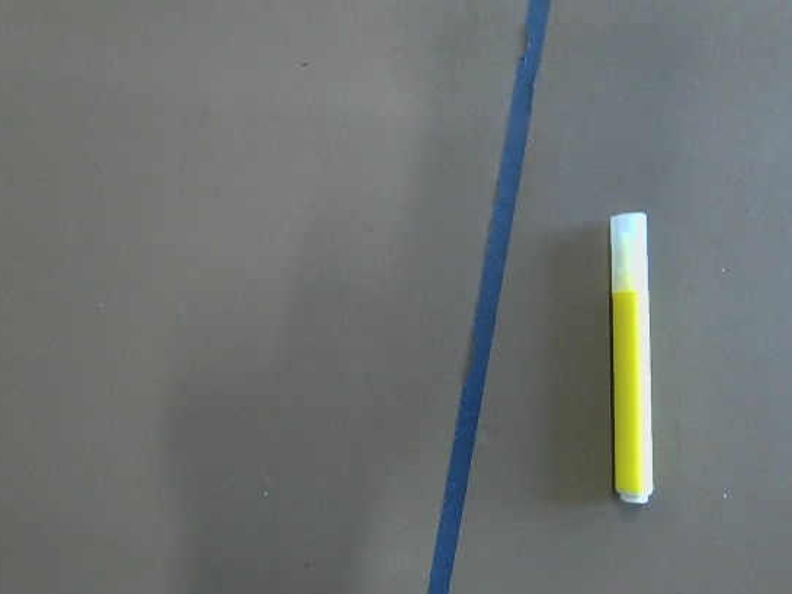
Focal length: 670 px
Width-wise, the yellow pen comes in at 17 mm.
